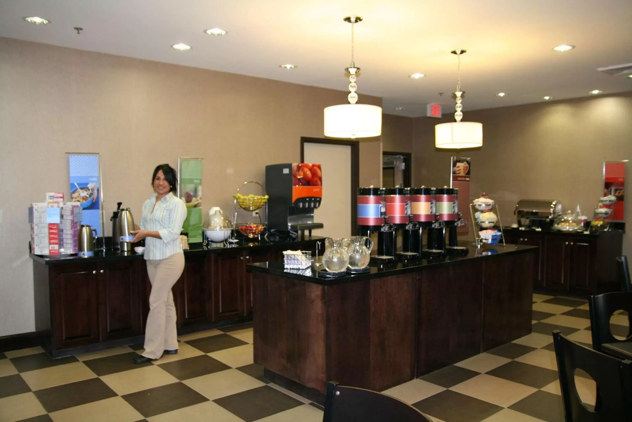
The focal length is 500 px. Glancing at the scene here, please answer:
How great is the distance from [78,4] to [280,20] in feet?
4.95

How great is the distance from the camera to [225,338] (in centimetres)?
490

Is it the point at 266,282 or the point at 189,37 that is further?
the point at 189,37

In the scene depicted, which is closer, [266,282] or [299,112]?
[266,282]

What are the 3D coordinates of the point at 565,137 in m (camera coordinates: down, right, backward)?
(-1.12, 3.83, -7.64)

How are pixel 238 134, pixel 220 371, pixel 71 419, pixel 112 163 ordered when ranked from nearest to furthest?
pixel 71 419, pixel 220 371, pixel 112 163, pixel 238 134

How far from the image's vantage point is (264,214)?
6246 mm

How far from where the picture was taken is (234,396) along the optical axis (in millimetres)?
3533

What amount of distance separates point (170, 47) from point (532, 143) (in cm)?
588

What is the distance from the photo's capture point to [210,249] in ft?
16.4

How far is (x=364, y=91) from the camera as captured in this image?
7.01 m

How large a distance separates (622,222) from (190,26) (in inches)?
249

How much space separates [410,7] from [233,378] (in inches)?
123

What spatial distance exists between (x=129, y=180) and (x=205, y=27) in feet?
6.03

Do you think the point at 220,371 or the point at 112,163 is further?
the point at 112,163

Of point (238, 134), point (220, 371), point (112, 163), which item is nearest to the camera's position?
point (220, 371)

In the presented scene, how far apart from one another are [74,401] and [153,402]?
54 centimetres

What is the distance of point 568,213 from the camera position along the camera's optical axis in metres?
7.35

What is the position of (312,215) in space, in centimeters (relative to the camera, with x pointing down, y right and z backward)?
(5, -4, -594)

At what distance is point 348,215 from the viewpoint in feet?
24.3

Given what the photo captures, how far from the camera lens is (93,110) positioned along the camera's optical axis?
16.1 feet

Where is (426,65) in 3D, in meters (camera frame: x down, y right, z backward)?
(-1.61, 1.23, -5.55)

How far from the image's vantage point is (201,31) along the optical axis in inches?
169
